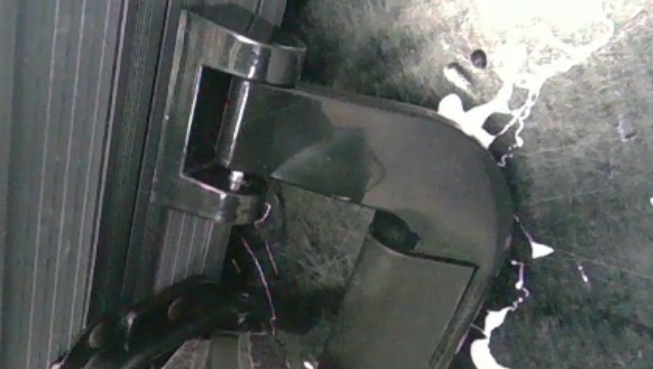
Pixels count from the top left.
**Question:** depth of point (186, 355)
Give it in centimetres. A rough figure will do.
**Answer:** Roughly 13 cm.

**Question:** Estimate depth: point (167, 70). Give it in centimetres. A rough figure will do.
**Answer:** It's about 12 cm away.

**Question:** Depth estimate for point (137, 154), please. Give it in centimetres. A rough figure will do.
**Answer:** The camera is 12 cm from point (137, 154).

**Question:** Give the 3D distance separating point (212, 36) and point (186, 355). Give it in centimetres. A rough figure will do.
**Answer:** Estimated: 6 cm.

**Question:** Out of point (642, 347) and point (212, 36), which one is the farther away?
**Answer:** I'd go with point (642, 347).

